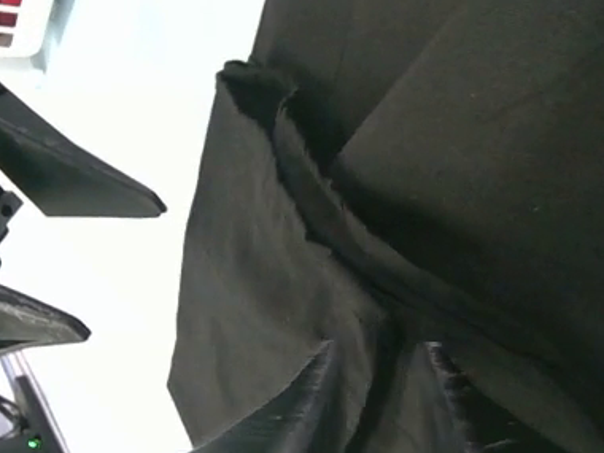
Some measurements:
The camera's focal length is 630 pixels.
Input: Does the black cloth at (507, 132) lie left or right of the jaws?
Output: Right.
Input: Along the gripper's axis, how far is the black cloth at (507, 132) ahead of the jaws? [inches] A rough figure will do.
Output: About 2 inches.
